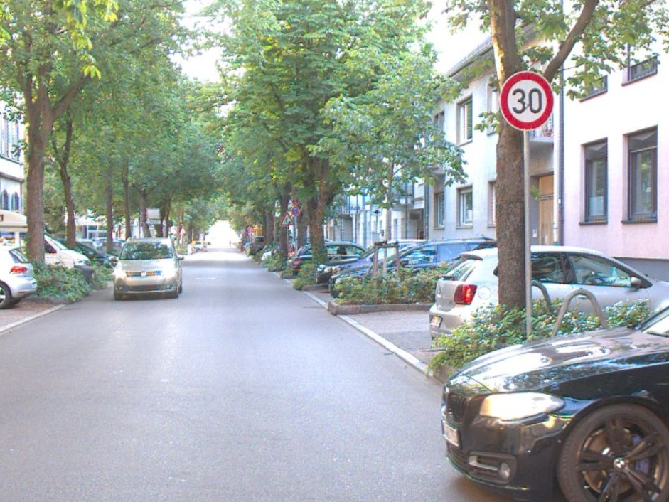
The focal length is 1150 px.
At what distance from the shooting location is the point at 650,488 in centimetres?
645

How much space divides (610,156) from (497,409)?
69.6ft

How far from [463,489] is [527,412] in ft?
3.03

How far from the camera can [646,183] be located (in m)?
26.2

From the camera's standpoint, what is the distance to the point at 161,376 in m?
13.3

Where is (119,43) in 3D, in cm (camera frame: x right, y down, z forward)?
(-560, -516, 3004)

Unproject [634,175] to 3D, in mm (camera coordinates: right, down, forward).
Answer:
(6868, -1635, 26072)

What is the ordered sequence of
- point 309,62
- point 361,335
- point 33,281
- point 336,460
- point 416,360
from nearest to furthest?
point 336,460, point 416,360, point 361,335, point 33,281, point 309,62

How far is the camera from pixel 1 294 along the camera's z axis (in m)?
27.7

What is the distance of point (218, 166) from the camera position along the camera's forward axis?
78070 millimetres

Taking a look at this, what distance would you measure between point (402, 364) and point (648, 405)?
8.43 meters

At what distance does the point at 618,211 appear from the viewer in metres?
26.5

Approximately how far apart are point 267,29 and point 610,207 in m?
11.2

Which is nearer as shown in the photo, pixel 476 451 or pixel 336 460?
pixel 476 451

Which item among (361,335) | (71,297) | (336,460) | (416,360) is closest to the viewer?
(336,460)

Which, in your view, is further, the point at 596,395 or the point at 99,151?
the point at 99,151

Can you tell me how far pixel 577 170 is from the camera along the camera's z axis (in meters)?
29.6

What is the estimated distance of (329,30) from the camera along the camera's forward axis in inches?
1356

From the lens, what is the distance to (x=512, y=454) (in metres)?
6.51

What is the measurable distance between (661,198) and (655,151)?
4.11 feet

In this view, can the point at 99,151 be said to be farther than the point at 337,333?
Yes

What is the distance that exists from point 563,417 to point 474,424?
618 millimetres

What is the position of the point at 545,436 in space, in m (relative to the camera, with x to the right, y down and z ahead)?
(1.18, 0.98, 6.38)
